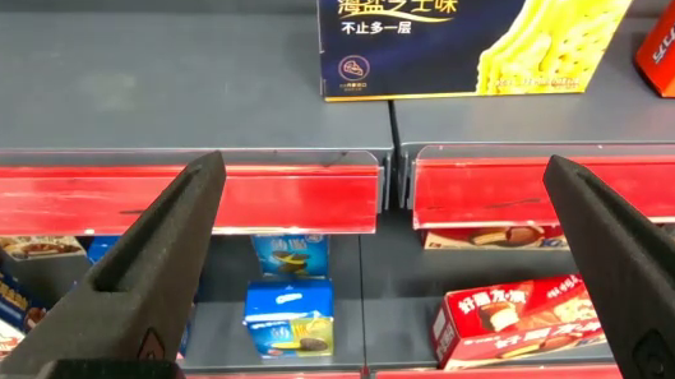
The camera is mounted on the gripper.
Q: depth of pixel x=610, y=268
A: 3.6 inches
Q: Give the 3D distance separating pixel x=272, y=128 and pixel x=241, y=142.
A: 0.7 inches
Q: Work out how far pixel x=480, y=96 is from the camera's viewpoint.
A: 9.5 inches
Q: Compute the depth of pixel x=326, y=320 in camera coordinates.
A: 18.1 inches
